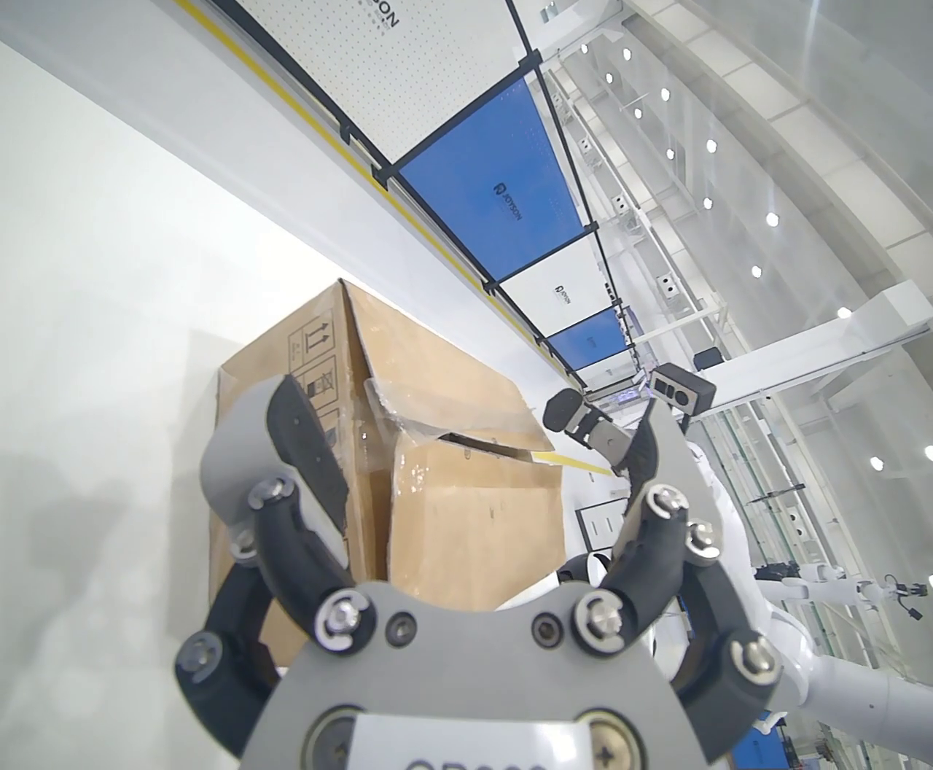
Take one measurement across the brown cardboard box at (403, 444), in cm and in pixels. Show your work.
Physical span ≈ 29.7 cm
Edge pixels: (293, 313), (524, 588)
Span in pixels = √((524 - 293)² + (588 - 313)²) = 359 px
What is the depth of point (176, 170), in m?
0.339
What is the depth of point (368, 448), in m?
0.209
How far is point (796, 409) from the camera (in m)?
6.064
